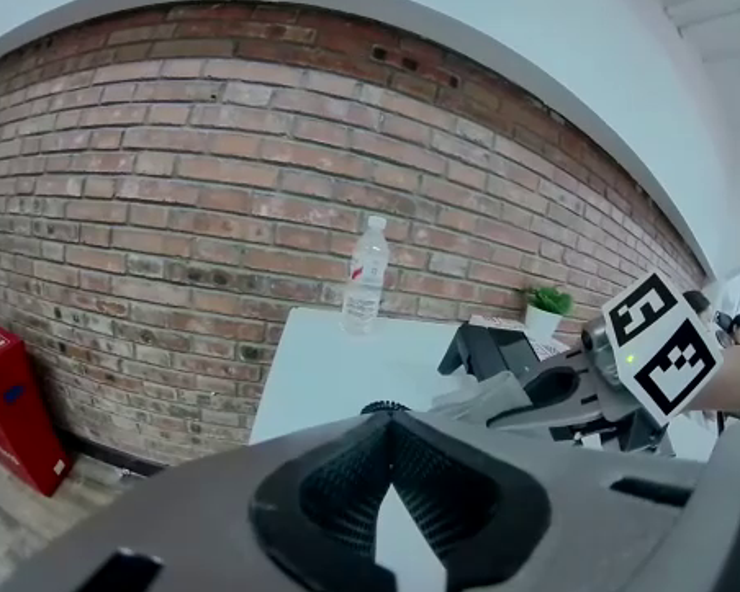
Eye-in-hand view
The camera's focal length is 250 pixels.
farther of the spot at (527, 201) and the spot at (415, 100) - The spot at (527, 201)
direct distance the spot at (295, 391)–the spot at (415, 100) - 25 inches
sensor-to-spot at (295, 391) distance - 11 inches
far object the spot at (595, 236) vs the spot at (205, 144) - The spot at (595, 236)
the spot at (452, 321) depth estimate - 26 inches
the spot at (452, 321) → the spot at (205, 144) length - 29 inches
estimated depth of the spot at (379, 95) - 19 inches
